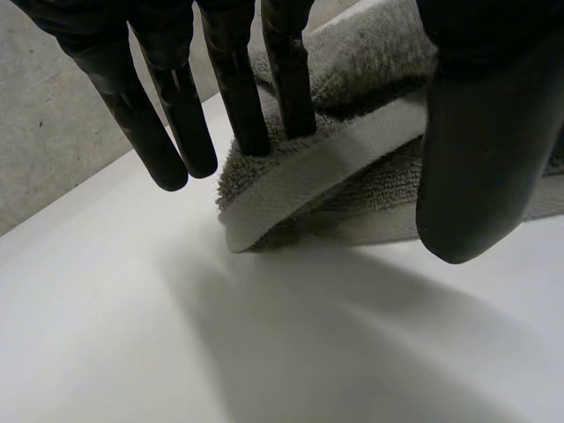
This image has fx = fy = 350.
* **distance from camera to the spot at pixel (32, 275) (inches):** 14.2
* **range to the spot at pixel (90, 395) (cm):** 22.2
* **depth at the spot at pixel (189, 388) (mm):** 203
